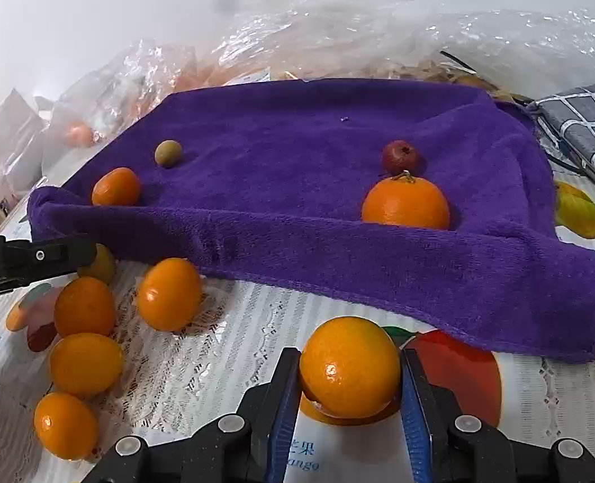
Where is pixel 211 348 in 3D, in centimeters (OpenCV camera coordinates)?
(-4.1, 4.8, 15.2)

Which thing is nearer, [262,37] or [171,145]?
[171,145]

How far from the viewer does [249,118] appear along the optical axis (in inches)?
12.96

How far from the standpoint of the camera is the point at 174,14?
1.296ft

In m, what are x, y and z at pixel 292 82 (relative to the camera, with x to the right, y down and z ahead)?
(-0.009, -0.153, 0.310)

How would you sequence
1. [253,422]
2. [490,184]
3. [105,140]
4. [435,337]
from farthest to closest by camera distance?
1. [105,140]
2. [490,184]
3. [435,337]
4. [253,422]

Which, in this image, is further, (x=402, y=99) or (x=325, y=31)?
(x=325, y=31)

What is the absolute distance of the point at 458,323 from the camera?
0.13 m

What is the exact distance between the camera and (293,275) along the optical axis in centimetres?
16.3

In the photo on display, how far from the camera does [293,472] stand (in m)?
0.10

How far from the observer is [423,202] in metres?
0.15

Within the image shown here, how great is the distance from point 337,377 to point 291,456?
0.04m

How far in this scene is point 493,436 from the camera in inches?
2.36

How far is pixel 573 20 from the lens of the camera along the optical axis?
20.2 cm

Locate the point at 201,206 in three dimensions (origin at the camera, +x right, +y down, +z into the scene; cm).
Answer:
(-6.6, -2.5, 23.1)

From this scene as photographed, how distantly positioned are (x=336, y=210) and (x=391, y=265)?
0.232 feet

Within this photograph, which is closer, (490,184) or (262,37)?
(490,184)

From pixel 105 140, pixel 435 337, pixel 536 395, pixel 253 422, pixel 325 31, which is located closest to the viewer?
pixel 253 422

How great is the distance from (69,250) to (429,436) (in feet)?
0.62

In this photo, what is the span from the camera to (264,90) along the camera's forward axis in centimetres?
32.2

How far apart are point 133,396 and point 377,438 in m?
0.11

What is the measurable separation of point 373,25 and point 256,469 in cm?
37.0

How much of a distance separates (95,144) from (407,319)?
1.455ft
